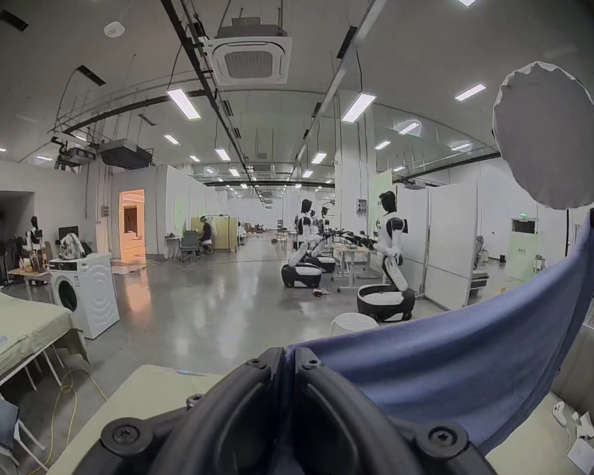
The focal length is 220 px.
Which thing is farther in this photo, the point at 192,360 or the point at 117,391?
the point at 192,360

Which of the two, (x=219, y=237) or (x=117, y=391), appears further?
(x=219, y=237)

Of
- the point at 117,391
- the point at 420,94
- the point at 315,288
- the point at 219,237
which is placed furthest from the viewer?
the point at 219,237

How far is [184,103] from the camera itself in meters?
3.211

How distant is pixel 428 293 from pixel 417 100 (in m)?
5.870

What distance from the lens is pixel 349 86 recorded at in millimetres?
5220

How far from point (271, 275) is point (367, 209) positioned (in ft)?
11.001

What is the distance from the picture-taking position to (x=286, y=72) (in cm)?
251.4

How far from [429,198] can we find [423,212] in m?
0.281

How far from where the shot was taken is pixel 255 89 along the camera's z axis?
553.7cm

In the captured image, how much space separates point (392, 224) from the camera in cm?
230.9

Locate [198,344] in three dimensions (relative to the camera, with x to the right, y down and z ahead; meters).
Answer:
(-0.975, 1.051, 1.806)

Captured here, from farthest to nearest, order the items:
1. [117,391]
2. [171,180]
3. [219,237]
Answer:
[219,237] → [171,180] → [117,391]

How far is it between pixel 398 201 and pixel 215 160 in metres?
6.805

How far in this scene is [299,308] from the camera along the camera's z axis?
9.569ft

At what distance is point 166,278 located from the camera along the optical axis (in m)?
4.200

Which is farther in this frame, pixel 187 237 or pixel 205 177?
pixel 205 177

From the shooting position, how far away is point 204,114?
244.82 inches

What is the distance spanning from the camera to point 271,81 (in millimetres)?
2699

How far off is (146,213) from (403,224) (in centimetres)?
718.6

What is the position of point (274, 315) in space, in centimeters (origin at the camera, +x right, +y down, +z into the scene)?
(-29.3, 100.7, 264.5)

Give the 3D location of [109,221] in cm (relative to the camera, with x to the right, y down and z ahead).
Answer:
(-640.2, -72.2, 558.3)

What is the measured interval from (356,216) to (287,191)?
3139 millimetres
